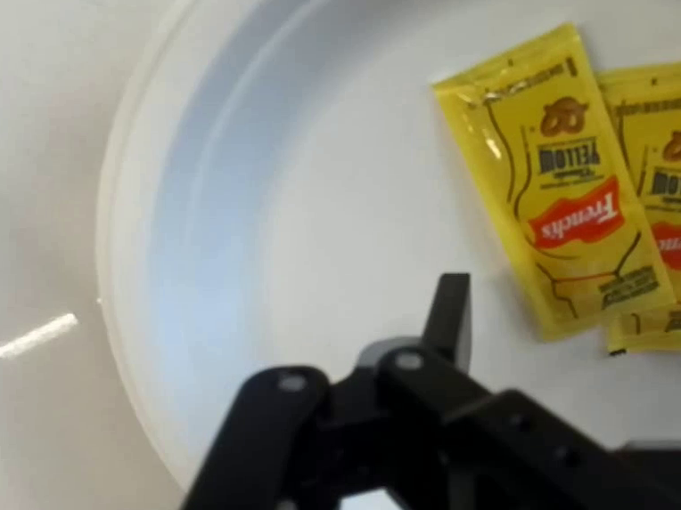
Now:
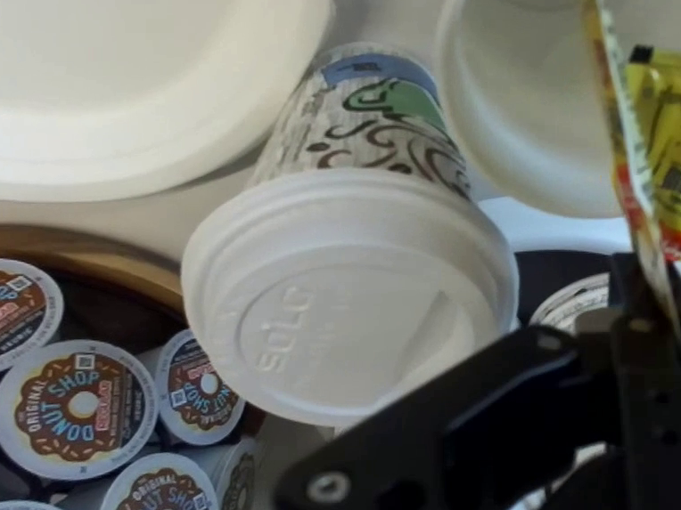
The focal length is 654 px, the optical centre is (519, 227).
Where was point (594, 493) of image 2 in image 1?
on the gripper
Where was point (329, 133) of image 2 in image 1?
out of view
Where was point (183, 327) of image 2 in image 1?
out of view
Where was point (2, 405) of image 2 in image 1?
out of view
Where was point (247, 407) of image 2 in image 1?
out of view
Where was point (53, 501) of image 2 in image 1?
out of view
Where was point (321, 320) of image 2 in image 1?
out of view
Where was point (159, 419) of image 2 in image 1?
out of view
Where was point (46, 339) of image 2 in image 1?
out of view
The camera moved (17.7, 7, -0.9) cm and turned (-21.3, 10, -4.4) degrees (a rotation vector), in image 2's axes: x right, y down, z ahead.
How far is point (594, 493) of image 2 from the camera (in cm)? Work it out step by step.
In image 1: it moves with the camera, so can't triangulate
Depth by eye ≈ 8.6 cm
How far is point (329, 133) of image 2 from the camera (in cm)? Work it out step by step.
In image 1: out of view, so can't triangulate
Depth by eye ≈ 18.6 cm
